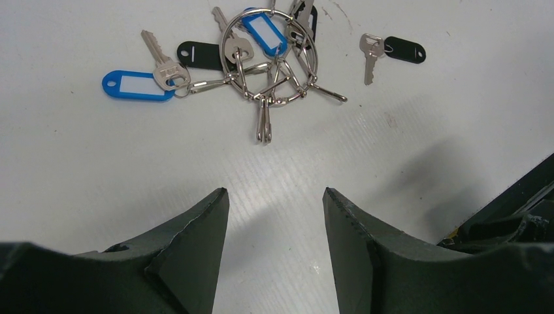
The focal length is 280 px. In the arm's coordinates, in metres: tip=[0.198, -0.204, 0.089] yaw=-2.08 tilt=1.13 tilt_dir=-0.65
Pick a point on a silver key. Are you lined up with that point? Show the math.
Silver key: at (170, 71)
Spot straight below the gripper: (254, 205)
Gap right in the image ≈ -0.068 m
Gap up in the image ≈ 0.097 m
Image right, in the arm's axes = (cos(yaw), sin(yaw)) = (cos(-2.08), sin(-2.08)) = (-0.487, -0.873)
Image up, in the arm's axes = (-sin(yaw), cos(yaw)) = (0.873, -0.487)
Move = gap right * image right + gap up * image up = -0.068 * (-0.487, -0.873) + 0.097 * (0.873, -0.487) = (0.118, 0.012) m
Target = tip + move = (0.198, -0.204) + (0.118, 0.012) = (0.316, -0.192) m
Distance to move = sqrt(0.118^2 + 0.012^2) = 0.119 m
Lined up (within 0.02 m)? 0.119 >= 0.02, so no
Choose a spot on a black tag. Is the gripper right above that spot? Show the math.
Black tag: at (404, 50)
Spot straight below the gripper: (254, 205)
Gap right in the image ≈ 0.144 m
Gap up in the image ≈ 0.151 m
Image right, in the arm's axes = (cos(yaw), sin(yaw)) = (cos(-2.08), sin(-2.08)) = (-0.487, -0.873)
Image up, in the arm's axes = (-sin(yaw), cos(yaw)) = (0.873, -0.487)
Move = gap right * image right + gap up * image up = 0.144 * (-0.487, -0.873) + 0.151 * (0.873, -0.487) = (0.062, -0.199) m
Target = tip + move = (0.198, -0.204) + (0.062, -0.199) = (0.260, -0.403) m
Distance to move = sqrt(0.062^2 + (-0.199)^2) = 0.208 m
Lined up (within 0.02 m)? 0.208 >= 0.02, so no
